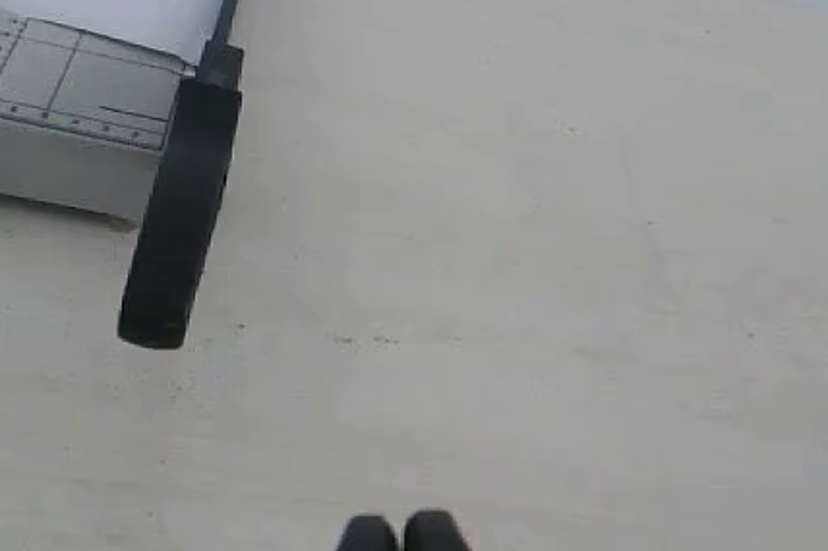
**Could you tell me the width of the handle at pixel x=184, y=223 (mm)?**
Around 19 mm

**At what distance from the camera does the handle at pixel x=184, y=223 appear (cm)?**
Around 26.7 cm

